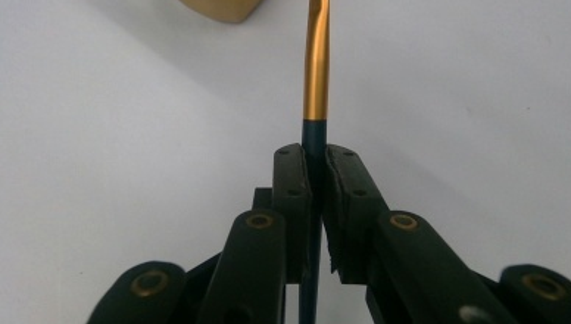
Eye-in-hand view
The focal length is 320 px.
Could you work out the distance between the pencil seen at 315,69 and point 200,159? 0.103 m
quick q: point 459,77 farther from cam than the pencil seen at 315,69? Yes
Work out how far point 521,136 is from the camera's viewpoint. 0.156 m
